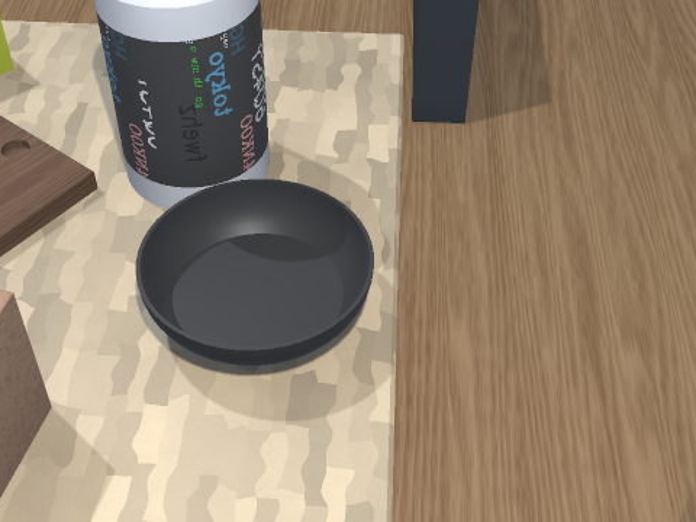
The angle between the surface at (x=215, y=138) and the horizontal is 90°.
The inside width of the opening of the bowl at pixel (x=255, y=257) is 9cm.
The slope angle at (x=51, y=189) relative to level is 1°.
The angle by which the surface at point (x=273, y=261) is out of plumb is 90°.
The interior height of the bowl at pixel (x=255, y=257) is 2cm.
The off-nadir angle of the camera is 44°.
